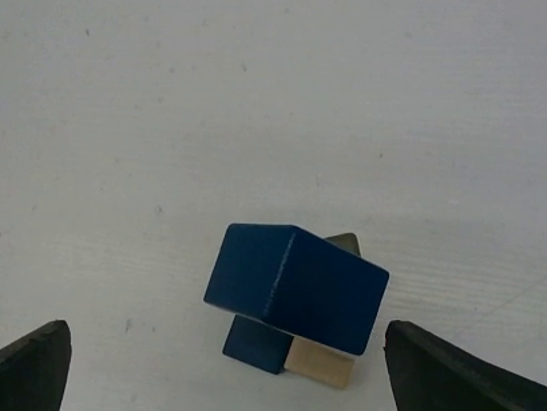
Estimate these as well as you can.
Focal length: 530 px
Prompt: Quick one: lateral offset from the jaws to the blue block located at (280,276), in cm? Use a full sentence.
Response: The left-right offset of the blue block located at (280,276) with respect to the end effector is 1.4 centimetres to the right.

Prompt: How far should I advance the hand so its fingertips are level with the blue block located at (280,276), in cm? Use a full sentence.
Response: In the pointing direction, the distance still to close between the jaws and the blue block located at (280,276) is 1.0 centimetres.

